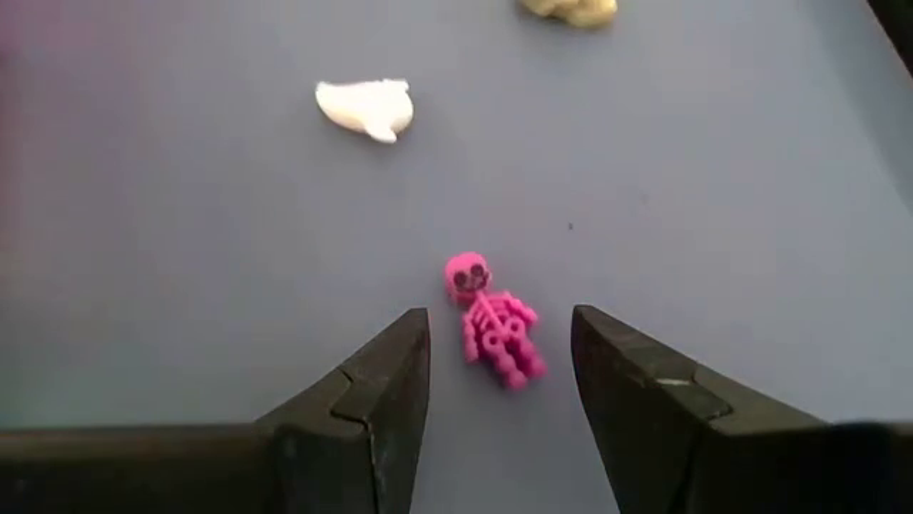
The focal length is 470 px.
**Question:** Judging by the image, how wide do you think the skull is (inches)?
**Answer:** The skull: about 0.4 inches.

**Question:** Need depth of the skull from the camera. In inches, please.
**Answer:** About 4.6 inches.

